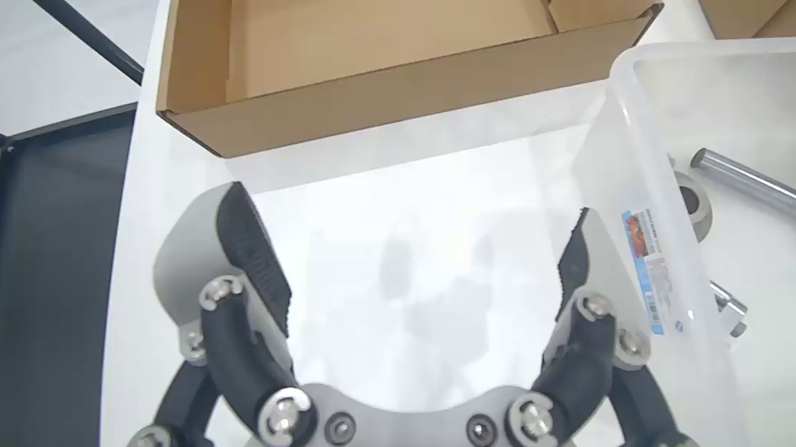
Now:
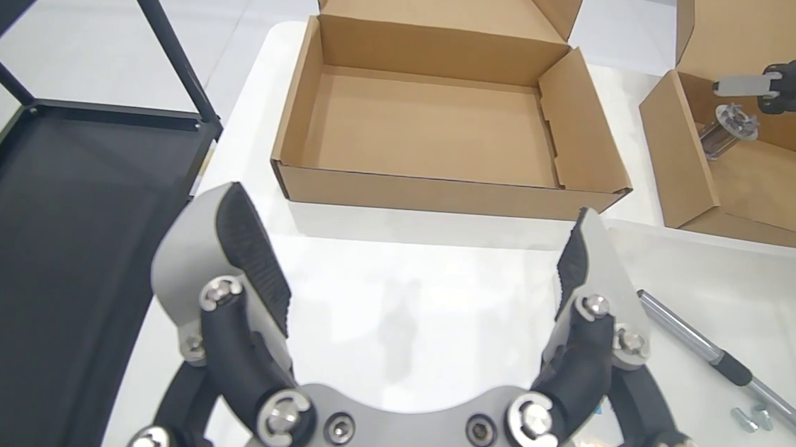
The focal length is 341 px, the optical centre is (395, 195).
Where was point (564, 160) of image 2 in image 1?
[560, 2]
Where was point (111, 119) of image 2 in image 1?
[83, 133]
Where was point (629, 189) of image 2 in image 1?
[660, 5]
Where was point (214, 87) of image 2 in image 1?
hidden
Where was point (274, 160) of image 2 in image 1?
[162, 112]
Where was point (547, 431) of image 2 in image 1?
on the gripper
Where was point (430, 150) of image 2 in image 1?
[383, 44]
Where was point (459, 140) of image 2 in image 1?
[418, 20]
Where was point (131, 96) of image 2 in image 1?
[118, 106]
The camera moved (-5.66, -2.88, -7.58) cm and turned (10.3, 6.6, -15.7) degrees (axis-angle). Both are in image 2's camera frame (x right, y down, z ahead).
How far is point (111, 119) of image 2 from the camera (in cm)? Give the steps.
Match in image 1: (83, 133)
Lens distortion: too large to triangulate
Depth ≈ 63.5 cm
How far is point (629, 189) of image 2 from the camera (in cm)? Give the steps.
Match in image 1: (660, 5)
Lens distortion: too large to triangulate
Depth ≈ 30.1 cm
